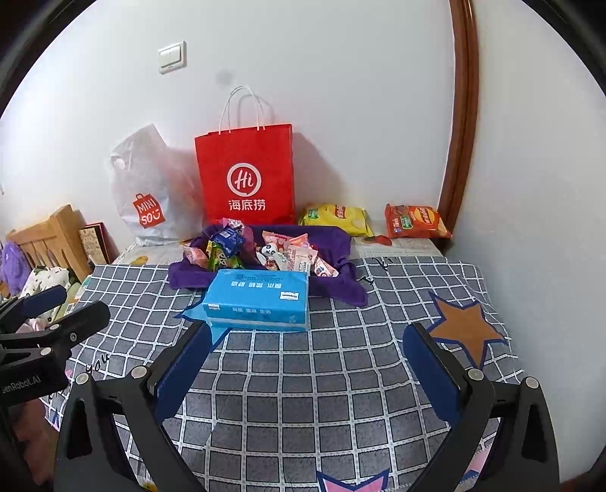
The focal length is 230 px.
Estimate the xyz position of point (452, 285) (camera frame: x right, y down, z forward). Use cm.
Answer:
(30.7, 6.0, 42.6)

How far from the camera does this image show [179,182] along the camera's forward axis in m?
0.512

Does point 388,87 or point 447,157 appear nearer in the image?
point 388,87

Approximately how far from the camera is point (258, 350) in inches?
12.34

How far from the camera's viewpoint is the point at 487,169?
0.440 meters

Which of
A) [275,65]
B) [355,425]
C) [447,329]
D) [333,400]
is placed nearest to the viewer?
[355,425]

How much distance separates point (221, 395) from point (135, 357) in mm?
167

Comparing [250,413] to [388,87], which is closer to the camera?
[250,413]

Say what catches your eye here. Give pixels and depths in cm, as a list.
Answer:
- orange chip bag (416, 221): 59.5 cm
- yellow chip bag (337, 218): 59.4 cm

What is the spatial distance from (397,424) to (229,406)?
203 mm

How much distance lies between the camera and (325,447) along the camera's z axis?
0.197 m

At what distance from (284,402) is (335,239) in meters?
0.377

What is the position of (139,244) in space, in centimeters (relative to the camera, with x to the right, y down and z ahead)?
(-49.4, -3.7, 55.9)

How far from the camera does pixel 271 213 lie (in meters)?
0.558

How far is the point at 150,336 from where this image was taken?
0.312m

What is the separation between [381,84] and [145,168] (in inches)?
24.39

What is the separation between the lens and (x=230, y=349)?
31.1 centimetres

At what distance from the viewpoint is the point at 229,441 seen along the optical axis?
0.643 ft
